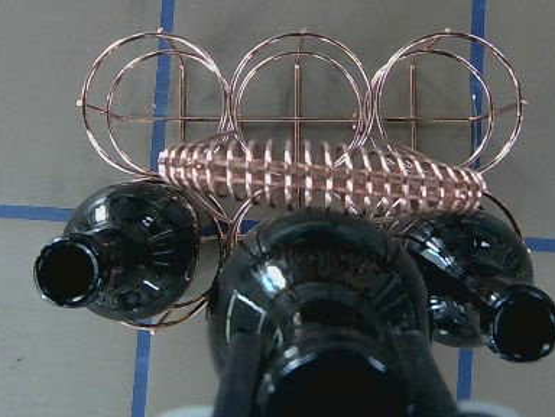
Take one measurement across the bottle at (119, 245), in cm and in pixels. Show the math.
Real size ≈ 6.9 cm
Opposite edges: (102, 315), (136, 182)
Apparent size = sqrt((136 - 102)^2 + (315 - 182)^2) = 137 px
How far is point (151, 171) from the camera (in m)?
0.509
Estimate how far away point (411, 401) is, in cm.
12.5
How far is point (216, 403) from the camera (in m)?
0.128
